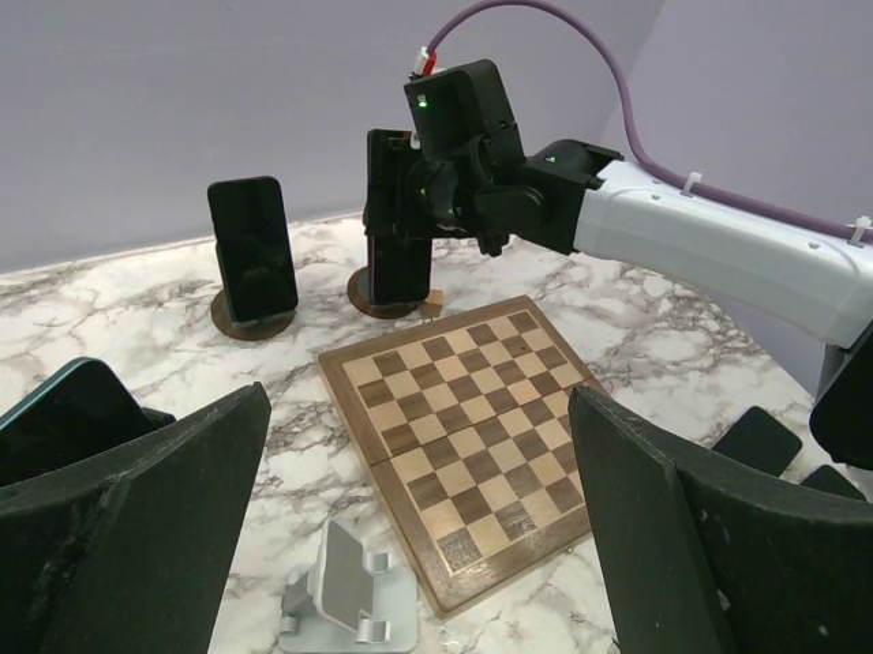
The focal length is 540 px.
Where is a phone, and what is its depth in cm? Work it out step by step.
Position in the image: (247, 207)
Opposite edges: (242, 181), (265, 319)
Size in the image = √((265 − 242)² + (319 − 181)²) = 140 px
True size ≈ 14.7 cm
Depth = focal length × true size ÷ size in the image = 540 × 14.7 ÷ 140 = 56.7 cm
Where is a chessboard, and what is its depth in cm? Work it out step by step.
Position in the image: (450, 402)
Opposite edges: (432, 322), (546, 558)
Size in the image = √((546 − 432)² + (558 − 322)²) = 262 px
True size ≈ 28.5 cm
Depth = focal length × true size ÷ size in the image = 540 × 28.5 ÷ 262 = 58.7 cm
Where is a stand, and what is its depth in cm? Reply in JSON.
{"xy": [352, 602], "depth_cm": 37.7}
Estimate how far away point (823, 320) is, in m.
0.31
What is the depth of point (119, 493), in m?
0.08
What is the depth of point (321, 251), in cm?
72.0
